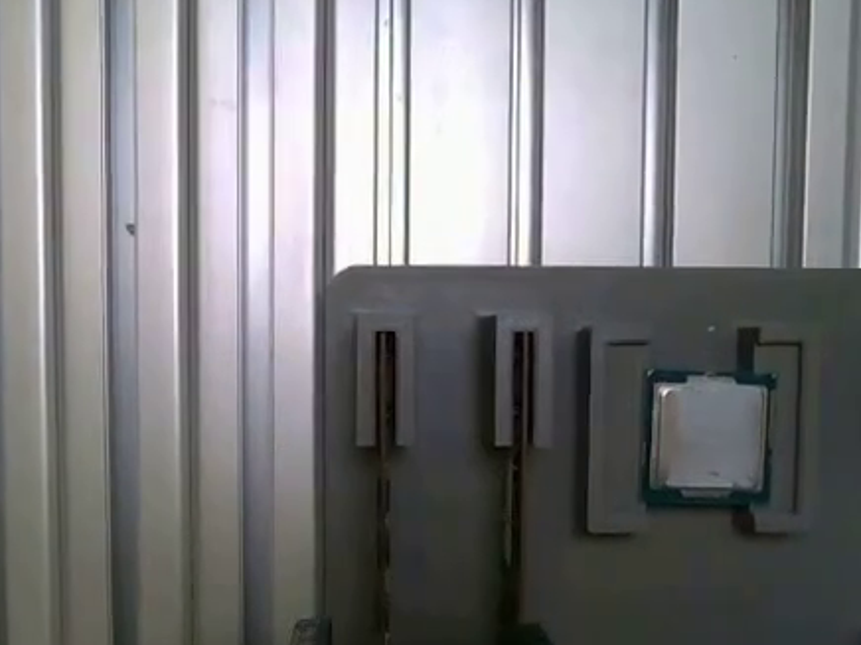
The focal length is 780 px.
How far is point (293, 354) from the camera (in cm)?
22.9
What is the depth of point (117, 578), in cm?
23.3
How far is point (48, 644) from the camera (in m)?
0.23
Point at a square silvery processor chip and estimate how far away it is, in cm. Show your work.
Pixel: (707, 454)
Edges: (707, 503), (710, 375)
Apparent size = √((710 - 707)² + (503 - 375)²) = 128 px
Actual size ≈ 3.6 cm
Distance from the camera = focal length × actual size / apparent size = 780 × 3.6 / 128 = 21.9 cm
